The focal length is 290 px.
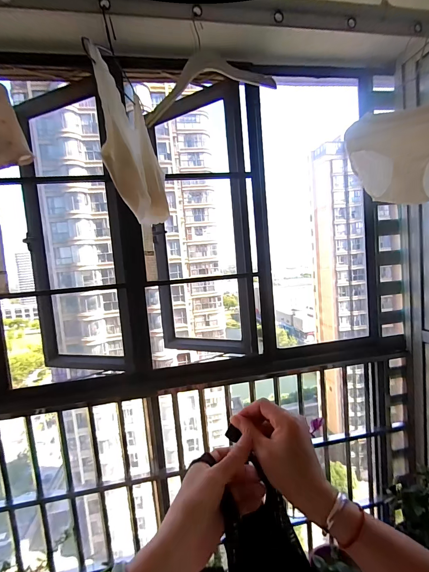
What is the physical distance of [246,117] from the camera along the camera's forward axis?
3.794ft

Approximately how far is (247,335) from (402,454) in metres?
0.919

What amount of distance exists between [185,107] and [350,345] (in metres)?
1.251

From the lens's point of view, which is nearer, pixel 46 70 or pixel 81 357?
pixel 46 70

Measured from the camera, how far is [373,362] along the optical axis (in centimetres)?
126.1

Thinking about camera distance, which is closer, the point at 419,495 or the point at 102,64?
the point at 102,64

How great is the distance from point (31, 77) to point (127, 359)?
108.5cm

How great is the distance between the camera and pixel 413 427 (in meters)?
1.236

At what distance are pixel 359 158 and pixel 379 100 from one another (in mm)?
714

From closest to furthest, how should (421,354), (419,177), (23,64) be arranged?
(419,177) < (23,64) < (421,354)

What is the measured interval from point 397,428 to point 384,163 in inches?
46.86

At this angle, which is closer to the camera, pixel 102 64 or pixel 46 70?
pixel 102 64

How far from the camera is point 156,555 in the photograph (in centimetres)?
24.7

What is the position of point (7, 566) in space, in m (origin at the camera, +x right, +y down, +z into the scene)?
(-0.760, 1.033, 1.038)

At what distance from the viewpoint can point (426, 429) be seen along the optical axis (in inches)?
47.01

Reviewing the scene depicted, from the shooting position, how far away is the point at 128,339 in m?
1.134

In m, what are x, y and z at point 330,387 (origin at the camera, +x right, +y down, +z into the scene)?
(0.495, 0.436, 1.205)

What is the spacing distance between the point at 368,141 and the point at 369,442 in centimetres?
122.7

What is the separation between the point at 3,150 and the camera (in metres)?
0.604

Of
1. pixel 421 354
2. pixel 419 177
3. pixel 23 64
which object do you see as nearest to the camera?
pixel 419 177

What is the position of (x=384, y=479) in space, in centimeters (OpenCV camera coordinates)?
(78.0, 89.2, 128.7)

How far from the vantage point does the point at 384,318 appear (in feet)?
4.380

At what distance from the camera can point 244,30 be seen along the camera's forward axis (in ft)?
3.657
